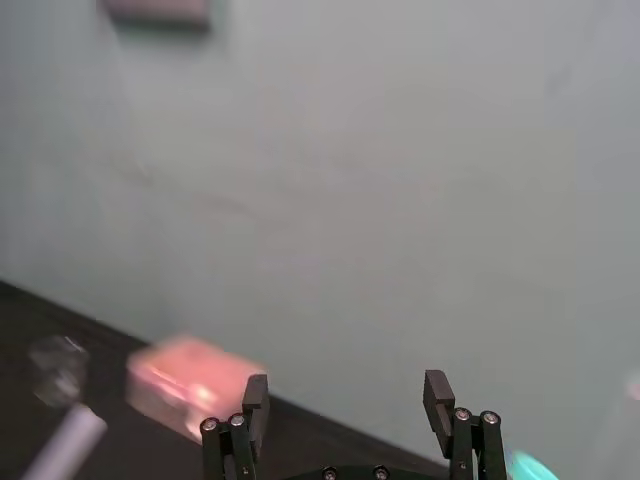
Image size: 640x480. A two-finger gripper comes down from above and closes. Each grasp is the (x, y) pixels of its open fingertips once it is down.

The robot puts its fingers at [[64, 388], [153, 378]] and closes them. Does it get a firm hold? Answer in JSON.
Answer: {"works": false, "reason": "finger_hits_object"}

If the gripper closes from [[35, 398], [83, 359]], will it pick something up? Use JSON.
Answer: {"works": true}

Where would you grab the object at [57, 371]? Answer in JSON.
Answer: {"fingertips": [[19, 381], [92, 372]]}

